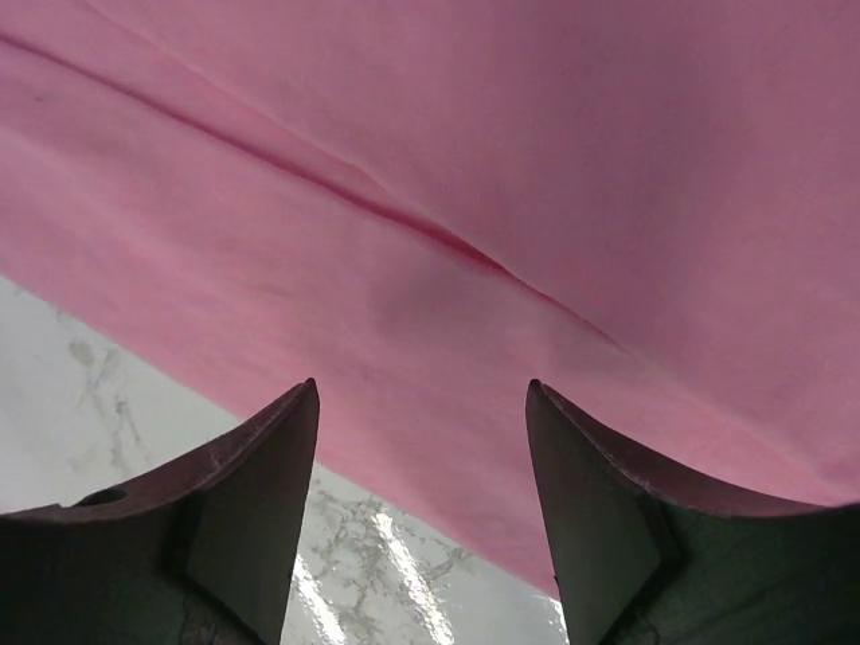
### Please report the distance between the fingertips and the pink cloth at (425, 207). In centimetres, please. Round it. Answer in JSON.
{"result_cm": 6}

